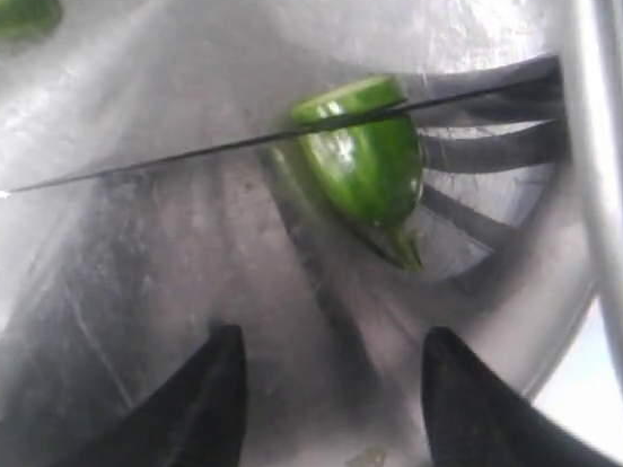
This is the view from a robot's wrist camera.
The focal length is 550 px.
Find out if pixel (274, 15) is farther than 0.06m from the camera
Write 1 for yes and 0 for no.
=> 1
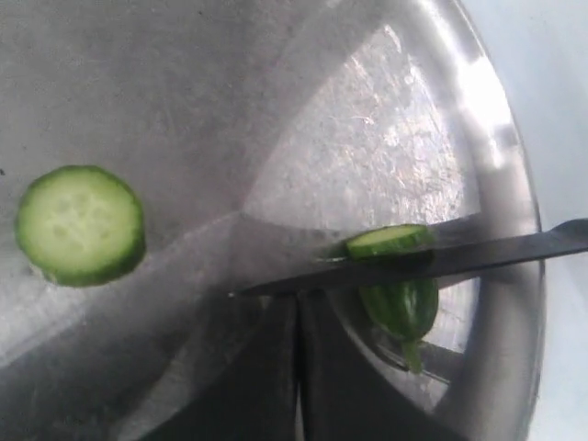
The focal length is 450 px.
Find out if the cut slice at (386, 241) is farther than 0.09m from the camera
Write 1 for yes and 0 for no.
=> 1
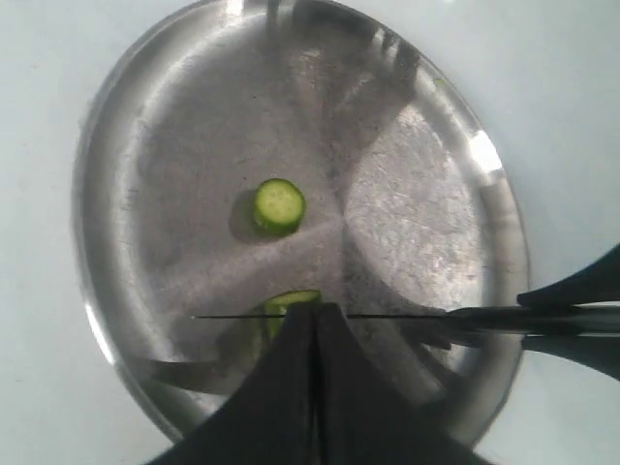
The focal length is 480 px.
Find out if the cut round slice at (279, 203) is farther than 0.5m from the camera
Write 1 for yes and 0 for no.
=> 0
